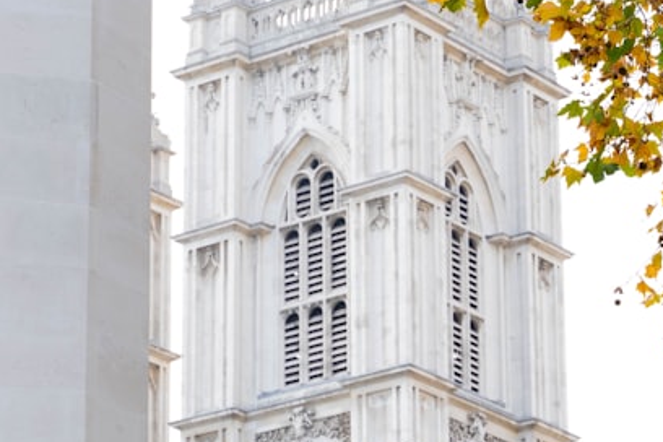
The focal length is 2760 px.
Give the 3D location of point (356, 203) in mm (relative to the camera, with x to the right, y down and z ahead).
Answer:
(700, -474, 76599)

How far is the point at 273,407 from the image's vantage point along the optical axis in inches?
2994

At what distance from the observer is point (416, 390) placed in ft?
241

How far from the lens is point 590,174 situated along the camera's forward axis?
1338cm

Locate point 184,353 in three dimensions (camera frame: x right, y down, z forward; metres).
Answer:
(-4.17, 3.76, 78.46)

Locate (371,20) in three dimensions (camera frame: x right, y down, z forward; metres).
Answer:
(1.13, -5.71, 78.42)

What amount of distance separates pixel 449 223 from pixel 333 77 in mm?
5357

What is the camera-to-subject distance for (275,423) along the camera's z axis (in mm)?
76115

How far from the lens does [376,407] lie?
7368 cm

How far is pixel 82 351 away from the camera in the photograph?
47.4 ft

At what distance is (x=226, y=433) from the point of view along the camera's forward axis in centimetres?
7655

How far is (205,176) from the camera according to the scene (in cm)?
7990

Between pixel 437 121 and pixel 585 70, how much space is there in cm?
6453

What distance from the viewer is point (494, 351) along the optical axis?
79155 mm
